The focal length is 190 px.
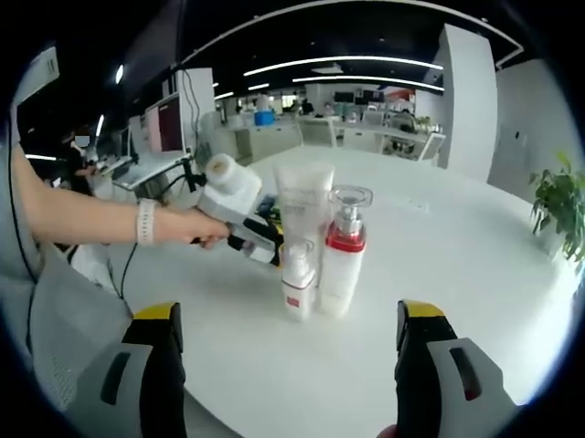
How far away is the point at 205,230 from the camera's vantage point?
23.2cm

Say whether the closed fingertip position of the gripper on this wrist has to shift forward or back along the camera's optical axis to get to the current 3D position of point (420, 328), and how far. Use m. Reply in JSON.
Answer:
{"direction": "back", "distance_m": 0.063}

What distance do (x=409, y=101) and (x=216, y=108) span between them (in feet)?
16.85

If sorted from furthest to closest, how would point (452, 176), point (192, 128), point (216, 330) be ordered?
point (192, 128) → point (452, 176) → point (216, 330)

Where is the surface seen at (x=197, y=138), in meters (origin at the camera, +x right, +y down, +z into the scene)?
(-1.997, -1.796, 3.647)

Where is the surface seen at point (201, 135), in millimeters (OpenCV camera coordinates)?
(-1871, -1812, 3567)

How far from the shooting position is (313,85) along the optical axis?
14.631ft

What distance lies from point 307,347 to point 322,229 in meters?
0.14

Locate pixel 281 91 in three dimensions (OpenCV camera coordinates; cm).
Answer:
(-19.1, -348.2, 442.2)

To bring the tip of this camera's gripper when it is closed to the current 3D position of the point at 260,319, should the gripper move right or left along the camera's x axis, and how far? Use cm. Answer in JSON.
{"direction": "left", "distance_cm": 4.9}

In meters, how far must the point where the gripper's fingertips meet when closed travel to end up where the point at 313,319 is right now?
0.13

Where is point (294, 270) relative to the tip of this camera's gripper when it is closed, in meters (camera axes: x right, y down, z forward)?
(-0.006, -0.008, 0.050)

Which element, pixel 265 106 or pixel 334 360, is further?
pixel 265 106

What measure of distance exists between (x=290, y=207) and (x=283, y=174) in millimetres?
34

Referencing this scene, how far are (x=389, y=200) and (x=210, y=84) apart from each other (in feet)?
16.44

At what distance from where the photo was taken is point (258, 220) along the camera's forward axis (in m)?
0.31

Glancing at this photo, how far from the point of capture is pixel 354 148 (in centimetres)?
218.6

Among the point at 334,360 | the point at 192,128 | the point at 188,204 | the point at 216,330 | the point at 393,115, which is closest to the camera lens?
the point at 334,360

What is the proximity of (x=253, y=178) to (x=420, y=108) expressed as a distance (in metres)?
5.90

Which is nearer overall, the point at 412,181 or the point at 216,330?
the point at 216,330

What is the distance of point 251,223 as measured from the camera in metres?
0.29

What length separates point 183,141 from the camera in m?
0.57

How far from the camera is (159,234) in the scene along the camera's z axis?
202 mm

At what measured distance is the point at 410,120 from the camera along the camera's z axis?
2863mm

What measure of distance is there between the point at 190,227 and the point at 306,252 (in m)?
0.15

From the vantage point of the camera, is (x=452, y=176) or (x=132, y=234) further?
(x=452, y=176)

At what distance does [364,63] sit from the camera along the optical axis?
3553 millimetres
